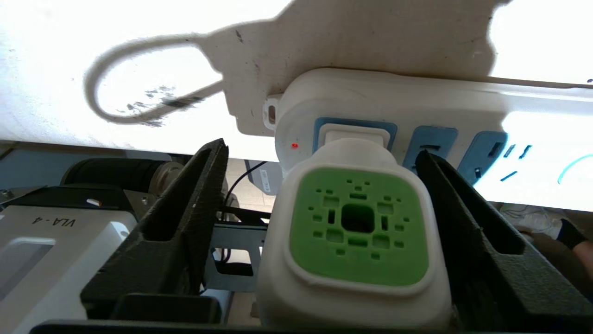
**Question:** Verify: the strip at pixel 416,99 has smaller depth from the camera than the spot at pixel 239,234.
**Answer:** Yes

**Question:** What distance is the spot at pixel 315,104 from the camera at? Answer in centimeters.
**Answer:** About 12.1 centimeters from the camera.

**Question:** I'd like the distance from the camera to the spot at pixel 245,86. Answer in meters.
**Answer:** I'd estimate 0.145 meters.

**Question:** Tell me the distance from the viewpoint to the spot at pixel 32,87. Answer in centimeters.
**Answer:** That's 15.6 centimeters.

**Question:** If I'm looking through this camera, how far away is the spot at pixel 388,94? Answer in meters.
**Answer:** 0.122 meters from the camera.

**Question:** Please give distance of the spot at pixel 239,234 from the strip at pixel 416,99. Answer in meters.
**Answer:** They're about 0.287 meters apart.

